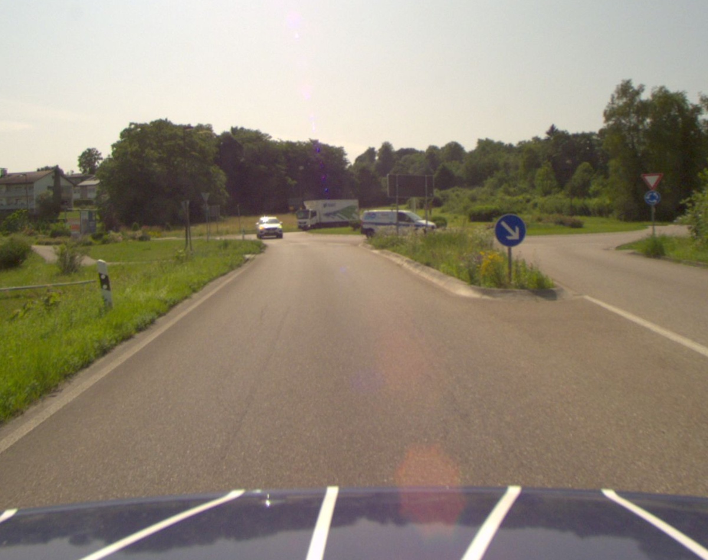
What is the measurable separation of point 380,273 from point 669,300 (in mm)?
7415

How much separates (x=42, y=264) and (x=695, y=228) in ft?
90.4

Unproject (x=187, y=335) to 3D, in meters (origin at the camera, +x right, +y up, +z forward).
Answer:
(-2.47, -0.78, 7.92)

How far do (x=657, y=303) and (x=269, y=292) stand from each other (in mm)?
7757

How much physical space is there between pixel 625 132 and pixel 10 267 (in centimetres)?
7017

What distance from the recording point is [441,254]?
53.8 feet

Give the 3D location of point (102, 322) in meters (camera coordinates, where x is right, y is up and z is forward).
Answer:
(-3.76, -0.61, 7.95)

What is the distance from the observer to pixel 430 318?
875 cm

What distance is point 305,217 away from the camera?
61.2 meters

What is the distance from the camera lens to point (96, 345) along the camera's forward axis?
6.59 m

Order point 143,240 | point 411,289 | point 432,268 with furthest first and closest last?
point 143,240
point 432,268
point 411,289

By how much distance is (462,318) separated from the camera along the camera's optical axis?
8.66 m

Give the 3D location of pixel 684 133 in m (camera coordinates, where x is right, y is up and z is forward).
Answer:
(40.92, 18.40, 66.98)

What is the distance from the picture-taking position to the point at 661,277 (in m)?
15.0

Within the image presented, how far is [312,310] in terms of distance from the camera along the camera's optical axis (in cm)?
948

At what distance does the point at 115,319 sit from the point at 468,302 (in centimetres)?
576

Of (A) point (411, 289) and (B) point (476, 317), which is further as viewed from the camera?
(A) point (411, 289)

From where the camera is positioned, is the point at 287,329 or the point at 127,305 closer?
the point at 287,329

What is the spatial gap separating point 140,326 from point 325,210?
180 feet

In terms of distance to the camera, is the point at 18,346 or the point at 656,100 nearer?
the point at 18,346

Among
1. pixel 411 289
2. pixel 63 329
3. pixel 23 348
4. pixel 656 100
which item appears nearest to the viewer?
pixel 23 348

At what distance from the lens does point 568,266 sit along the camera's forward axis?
706 inches

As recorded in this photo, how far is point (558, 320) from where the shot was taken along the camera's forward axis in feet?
27.8
